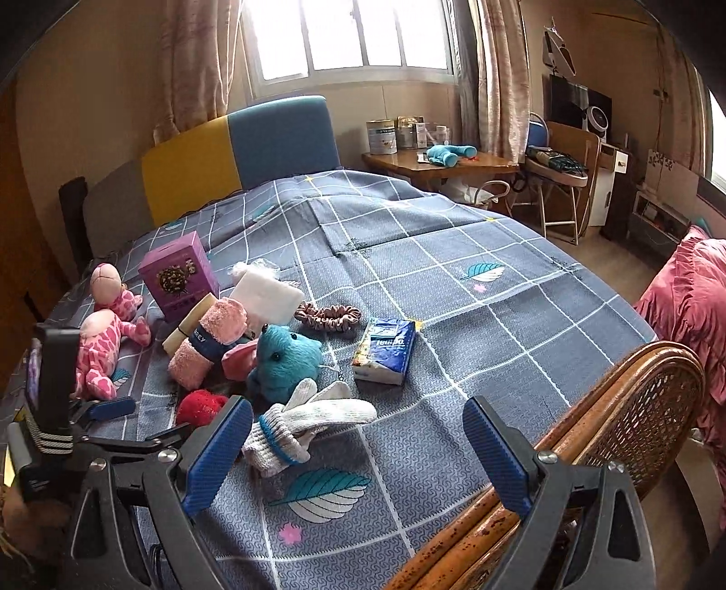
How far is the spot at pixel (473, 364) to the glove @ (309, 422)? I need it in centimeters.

approx. 17.7 cm

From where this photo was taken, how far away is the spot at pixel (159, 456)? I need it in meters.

approx. 0.063 m

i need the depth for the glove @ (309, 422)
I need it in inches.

approx. 8.2 in

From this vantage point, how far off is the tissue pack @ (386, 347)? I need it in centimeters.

approx. 27.8 cm

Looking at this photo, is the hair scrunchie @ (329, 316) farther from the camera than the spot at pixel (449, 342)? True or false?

true

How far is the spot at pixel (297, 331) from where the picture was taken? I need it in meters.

approx. 0.355 m

